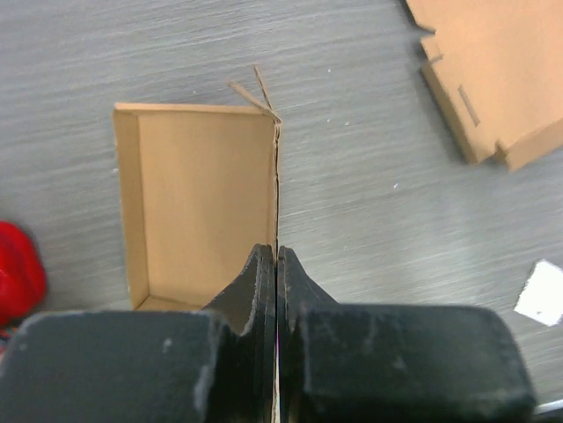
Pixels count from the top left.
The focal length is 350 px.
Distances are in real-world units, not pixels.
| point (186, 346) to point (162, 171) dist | 282 mm |
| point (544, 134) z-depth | 406 mm |
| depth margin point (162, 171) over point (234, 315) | 216 mm |
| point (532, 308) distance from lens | 409 mm |
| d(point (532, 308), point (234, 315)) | 463 mm |
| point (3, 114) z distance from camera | 368 mm |
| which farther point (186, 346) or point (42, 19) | point (42, 19) |
